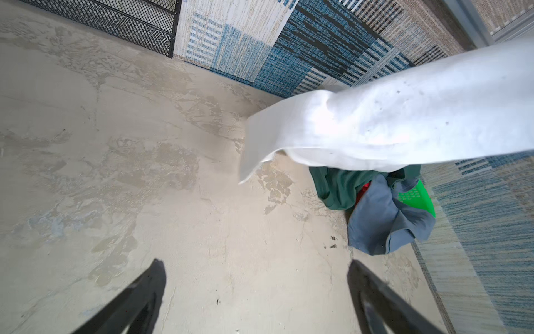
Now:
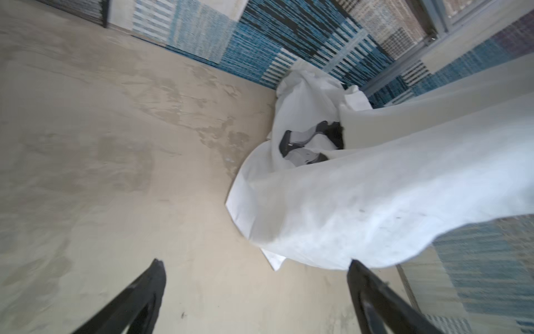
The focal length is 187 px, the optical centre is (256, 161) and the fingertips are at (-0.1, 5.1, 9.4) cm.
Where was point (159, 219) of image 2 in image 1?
[201, 215]
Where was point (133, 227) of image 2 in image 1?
[181, 219]
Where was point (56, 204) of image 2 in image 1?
[128, 194]
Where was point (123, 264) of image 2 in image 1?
[173, 248]
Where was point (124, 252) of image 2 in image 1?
[174, 239]
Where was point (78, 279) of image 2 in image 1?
[141, 255]
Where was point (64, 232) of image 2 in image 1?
[133, 217]
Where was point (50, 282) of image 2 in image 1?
[122, 255]
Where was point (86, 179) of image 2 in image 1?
[149, 177]
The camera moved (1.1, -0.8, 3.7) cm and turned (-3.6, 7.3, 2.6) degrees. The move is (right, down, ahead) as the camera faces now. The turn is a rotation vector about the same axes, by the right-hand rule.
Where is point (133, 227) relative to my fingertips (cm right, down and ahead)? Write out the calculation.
In image 1: (181, 219)
Lens distortion: small
Corrected for the turn = (181, 219) rotated by (3.6, -7.3, -2.6) degrees = (156, 213)
Disparity in x = 156 − 133 = 23 px
Pixels from centre = 156 − 256 = -100 px
Depth = (focal length × move right − pixels from centre × move ahead) ÷ disparity = (187 × 1.1 − (-100) × 3.7) ÷ 23 = (205.7 − (-370)) ÷ 23 = 575.7 ÷ 23 = 25.0 cm
Right of the camera ≈ -16.5 cm
Down from the camera ≈ 8.2 cm
From the fingertips = (right, down, depth) − fingertips = (-16.5, 8.2, 25.0) − (-0.1, 5.1, 9.4) = (-16.4, 3.1, 15.6) cm
Between the fingers? no
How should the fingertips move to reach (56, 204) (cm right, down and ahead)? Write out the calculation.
In image 1: (128, 194)
Lens distortion: small
Corrected for the turn = (128, 194) rotated by (3.6, -7.3, -2.6) degrees = (93, 192)
Disparity in x = 93 − 56 = 37 px
Pixels from centre = 93 − 256 = -163 px
Depth = (focal length × move right − pixels from centre × move ahead) ÷ disparity = (187 × 1.1 − (-163) × 3.7) ÷ 37 = (205.7 − (-603.1)) ÷ 37 = 808.8 ÷ 37 = 21.9 cm
Right of the camera ≈ -23.4 cm
Down from the camera ≈ 4.7 cm
From the fingertips = (right, down, depth) − fingertips = (-23.4, 4.7, 21.9) − (-0.1, 5.1, 9.4) = (-23.3, -0.4, 12.5) cm
Between the fingers? no
